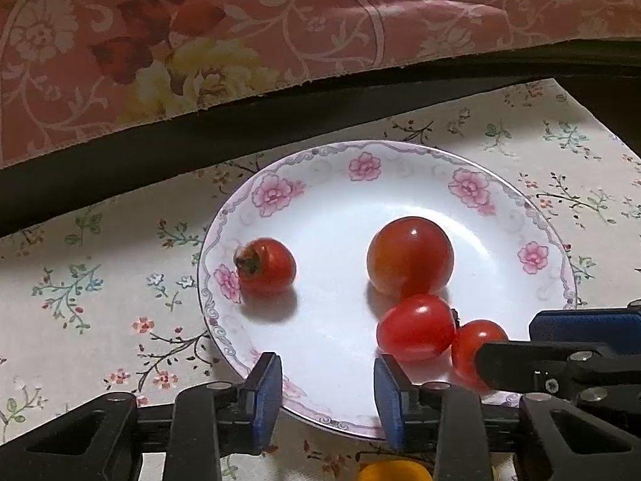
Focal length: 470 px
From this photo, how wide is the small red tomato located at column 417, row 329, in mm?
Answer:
roughly 35 millimeters
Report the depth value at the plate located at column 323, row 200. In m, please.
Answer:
It's 0.273 meters away.
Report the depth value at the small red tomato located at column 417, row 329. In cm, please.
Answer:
Roughly 19.6 centimeters from the viewpoint.
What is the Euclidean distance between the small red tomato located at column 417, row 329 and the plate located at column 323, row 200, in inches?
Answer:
~4.3 inches
